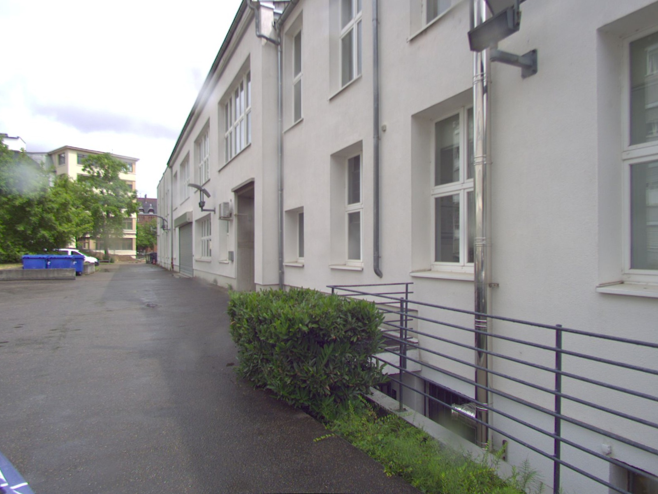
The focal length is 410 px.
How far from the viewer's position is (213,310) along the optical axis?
33.5 feet

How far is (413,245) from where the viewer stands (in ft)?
21.2

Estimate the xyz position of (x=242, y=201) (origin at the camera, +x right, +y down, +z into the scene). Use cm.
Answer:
(-304, -153, 1422)

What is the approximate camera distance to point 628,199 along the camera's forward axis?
413cm

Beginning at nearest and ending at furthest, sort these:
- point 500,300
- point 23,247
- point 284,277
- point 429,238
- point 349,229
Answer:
point 500,300
point 429,238
point 349,229
point 284,277
point 23,247

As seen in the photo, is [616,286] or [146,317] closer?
[616,286]

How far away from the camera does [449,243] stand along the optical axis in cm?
729

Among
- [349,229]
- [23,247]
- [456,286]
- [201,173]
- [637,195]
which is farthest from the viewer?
[23,247]

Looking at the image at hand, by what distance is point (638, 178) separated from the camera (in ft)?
13.6

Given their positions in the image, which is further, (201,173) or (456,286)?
(201,173)

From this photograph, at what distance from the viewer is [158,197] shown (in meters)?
45.1

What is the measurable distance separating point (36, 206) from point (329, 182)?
26785mm

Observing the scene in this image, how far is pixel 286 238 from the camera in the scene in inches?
450

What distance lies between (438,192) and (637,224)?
283 centimetres

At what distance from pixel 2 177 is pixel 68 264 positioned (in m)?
7.65

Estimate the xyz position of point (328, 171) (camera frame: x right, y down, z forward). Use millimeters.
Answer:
(-6, -1618, 8999)

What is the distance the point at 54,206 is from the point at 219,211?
58.3 ft

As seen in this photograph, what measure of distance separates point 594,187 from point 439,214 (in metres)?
2.68

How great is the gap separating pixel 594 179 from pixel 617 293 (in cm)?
105

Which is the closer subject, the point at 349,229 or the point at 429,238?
the point at 429,238

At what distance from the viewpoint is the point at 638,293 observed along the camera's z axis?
373cm

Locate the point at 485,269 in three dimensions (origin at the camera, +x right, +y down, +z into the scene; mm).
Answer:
(1851, 252, 4967)

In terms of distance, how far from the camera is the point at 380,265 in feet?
23.5
